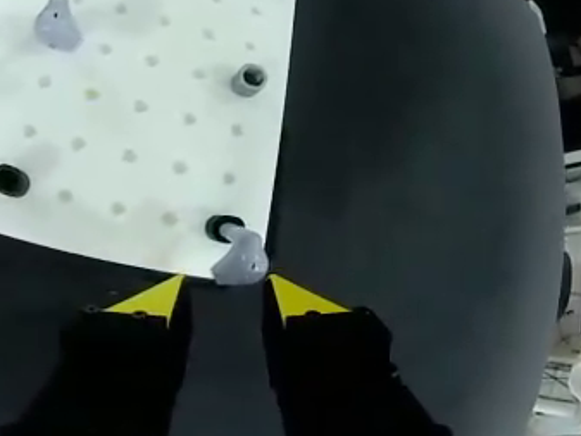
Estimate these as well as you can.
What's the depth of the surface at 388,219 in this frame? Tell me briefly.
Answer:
Roughly 191 millimeters from the viewpoint.
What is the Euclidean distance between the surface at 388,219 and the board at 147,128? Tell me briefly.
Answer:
Best guess: 128 millimeters.
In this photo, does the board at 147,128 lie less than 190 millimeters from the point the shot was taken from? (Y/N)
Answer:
Y.
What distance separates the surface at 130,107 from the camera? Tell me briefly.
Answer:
Its depth is about 124 millimeters.
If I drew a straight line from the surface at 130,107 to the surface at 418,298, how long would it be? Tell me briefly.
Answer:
Around 180 millimeters, point to point.
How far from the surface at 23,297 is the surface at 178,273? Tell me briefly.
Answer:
approx 62 millimeters
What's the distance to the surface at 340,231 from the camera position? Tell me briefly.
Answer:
Close to 175 millimeters.
